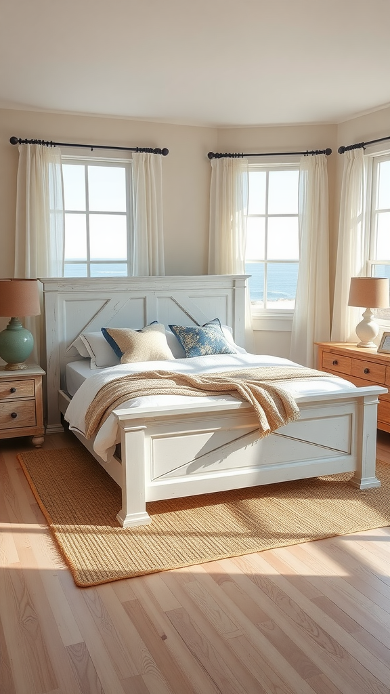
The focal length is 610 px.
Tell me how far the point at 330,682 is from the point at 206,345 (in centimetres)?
291

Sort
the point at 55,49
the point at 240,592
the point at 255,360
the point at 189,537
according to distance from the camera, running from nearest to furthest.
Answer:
1. the point at 240,592
2. the point at 189,537
3. the point at 55,49
4. the point at 255,360

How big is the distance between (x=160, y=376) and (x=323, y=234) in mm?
2590

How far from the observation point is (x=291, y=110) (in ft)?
16.4

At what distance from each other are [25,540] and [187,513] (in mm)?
853

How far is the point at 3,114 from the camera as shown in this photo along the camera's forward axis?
15.6 ft

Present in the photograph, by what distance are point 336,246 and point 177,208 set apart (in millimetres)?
1484

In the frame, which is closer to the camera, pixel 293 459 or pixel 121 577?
pixel 121 577

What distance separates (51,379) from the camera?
189 inches

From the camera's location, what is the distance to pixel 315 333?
5.51m

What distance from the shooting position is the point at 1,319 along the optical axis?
15.9 ft

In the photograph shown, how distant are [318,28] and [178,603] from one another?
2.94 meters

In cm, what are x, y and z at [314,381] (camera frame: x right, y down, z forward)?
(72, 21, 367)

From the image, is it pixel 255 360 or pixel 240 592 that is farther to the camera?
pixel 255 360

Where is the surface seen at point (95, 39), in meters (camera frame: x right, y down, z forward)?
(-0.56, -1.73, 3.41)

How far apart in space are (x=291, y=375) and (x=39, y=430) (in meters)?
1.88

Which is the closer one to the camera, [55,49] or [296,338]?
[55,49]

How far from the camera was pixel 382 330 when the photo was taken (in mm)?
5070

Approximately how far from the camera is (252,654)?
2.06 m

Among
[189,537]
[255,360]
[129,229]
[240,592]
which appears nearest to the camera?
[240,592]

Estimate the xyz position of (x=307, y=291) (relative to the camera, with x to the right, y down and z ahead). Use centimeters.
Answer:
(102, -50, 548)

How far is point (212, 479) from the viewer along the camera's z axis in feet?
10.7

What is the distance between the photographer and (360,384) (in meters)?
4.72
